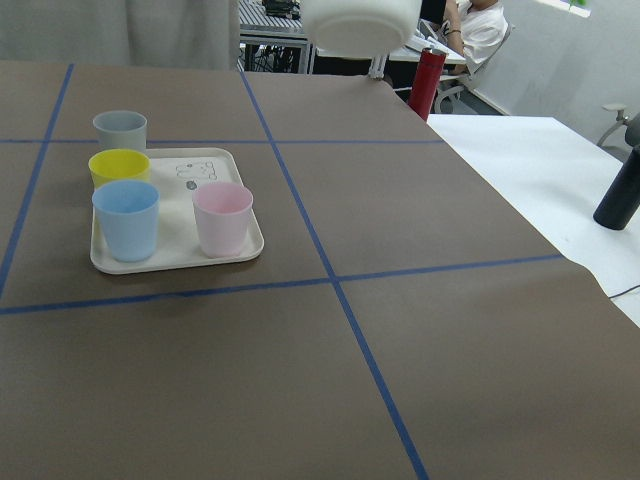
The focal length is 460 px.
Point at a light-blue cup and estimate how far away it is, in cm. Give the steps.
Location: (125, 204)
Opposite edges: (126, 180), (126, 261)
Size in the image = 261 − 180 = 81 px
Physical size ≈ 10.2 cm
Depth = focal length × physical size ÷ size in the image = 460 × 10.2 ÷ 81 = 57.9 cm
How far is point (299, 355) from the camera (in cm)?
51.7
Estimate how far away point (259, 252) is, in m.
0.633
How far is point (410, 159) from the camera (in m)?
0.944
